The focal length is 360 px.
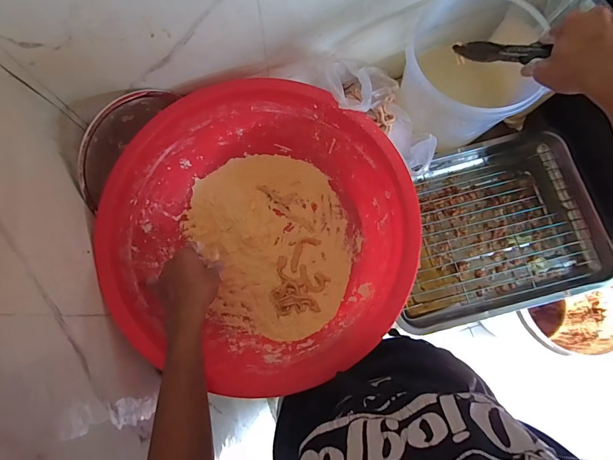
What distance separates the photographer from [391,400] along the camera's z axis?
0.362 meters

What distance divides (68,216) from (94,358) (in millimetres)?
183

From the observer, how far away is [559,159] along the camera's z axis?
0.670 metres

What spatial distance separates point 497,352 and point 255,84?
118.3 centimetres

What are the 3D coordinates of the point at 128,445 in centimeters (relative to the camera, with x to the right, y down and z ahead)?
(-21.7, 26.2, 42.7)

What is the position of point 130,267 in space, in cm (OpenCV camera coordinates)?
(-26.0, 5.5, 51.7)

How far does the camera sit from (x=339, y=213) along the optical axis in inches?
25.79

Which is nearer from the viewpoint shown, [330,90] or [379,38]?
[330,90]

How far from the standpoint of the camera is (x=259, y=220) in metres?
0.642

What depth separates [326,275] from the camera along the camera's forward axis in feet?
2.061

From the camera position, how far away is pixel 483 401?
1.111 ft

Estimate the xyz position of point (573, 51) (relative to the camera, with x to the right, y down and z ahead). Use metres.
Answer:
(0.285, -0.190, 0.394)

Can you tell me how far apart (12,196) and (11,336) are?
14.8 centimetres

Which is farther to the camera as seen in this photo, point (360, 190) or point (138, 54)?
point (360, 190)

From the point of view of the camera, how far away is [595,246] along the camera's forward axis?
64.8cm

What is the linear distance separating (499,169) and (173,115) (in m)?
0.584

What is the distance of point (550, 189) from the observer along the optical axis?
0.662 m

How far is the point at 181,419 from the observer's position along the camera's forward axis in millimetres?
377

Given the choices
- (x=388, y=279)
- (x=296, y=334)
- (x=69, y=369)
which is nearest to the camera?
(x=69, y=369)

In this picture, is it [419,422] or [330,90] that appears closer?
[419,422]

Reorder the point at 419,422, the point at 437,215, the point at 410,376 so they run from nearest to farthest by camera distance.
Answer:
the point at 419,422, the point at 410,376, the point at 437,215

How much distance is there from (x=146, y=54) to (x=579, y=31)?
1.666ft

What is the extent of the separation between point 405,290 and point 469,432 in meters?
0.205
